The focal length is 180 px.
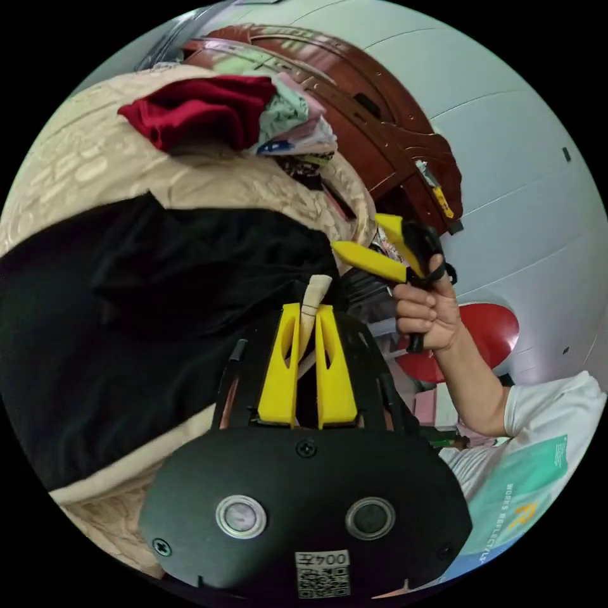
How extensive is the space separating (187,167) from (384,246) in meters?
0.785

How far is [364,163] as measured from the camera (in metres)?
0.638

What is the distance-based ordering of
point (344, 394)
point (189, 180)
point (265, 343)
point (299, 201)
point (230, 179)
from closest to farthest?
point (344, 394) → point (265, 343) → point (189, 180) → point (230, 179) → point (299, 201)

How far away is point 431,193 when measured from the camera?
650 millimetres

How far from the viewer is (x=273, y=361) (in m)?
0.082

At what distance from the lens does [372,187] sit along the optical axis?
0.695m

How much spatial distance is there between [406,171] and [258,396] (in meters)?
1.017

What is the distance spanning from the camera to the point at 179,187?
21.6 cm

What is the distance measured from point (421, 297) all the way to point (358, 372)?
158 mm

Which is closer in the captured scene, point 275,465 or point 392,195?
point 275,465

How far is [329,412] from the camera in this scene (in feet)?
0.204

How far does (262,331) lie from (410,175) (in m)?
0.991

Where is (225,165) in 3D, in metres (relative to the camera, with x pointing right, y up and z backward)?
(-0.181, 0.323, -0.299)

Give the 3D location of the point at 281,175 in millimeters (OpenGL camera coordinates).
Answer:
(-69, 384, -423)

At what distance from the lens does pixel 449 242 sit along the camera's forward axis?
0.920 m

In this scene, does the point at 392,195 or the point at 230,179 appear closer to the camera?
the point at 230,179

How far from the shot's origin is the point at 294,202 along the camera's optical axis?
0.403 m

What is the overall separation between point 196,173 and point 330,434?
41.8 centimetres

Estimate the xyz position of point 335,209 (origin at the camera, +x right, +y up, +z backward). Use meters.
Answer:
(0.097, 0.329, -0.527)

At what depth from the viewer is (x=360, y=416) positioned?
0.061m

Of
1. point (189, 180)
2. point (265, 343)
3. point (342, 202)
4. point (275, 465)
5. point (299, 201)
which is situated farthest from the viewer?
point (342, 202)

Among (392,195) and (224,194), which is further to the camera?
(392,195)

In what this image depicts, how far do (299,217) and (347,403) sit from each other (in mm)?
415
